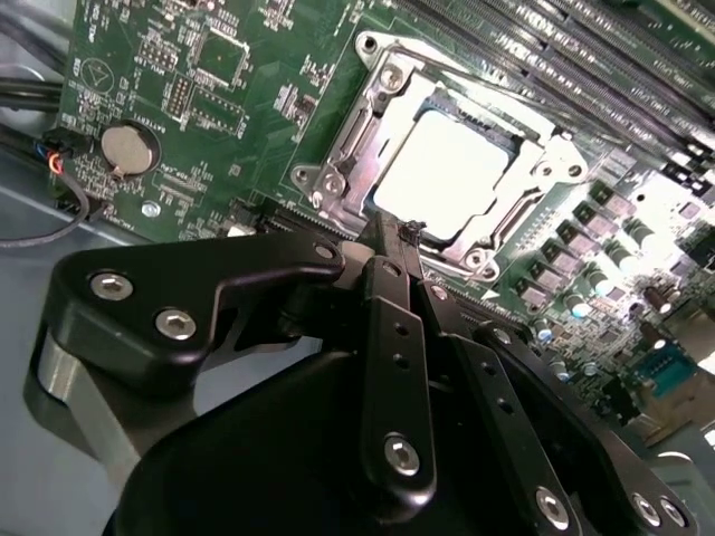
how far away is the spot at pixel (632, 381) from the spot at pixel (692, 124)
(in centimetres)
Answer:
13.6 cm
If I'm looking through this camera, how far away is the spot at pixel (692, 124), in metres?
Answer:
0.161 m
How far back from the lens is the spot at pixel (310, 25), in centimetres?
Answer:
15.3 cm
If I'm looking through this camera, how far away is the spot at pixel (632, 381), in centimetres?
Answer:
23.2 cm
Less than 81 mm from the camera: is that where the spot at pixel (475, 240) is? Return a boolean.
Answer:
false
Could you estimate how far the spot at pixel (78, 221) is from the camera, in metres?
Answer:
0.176 m
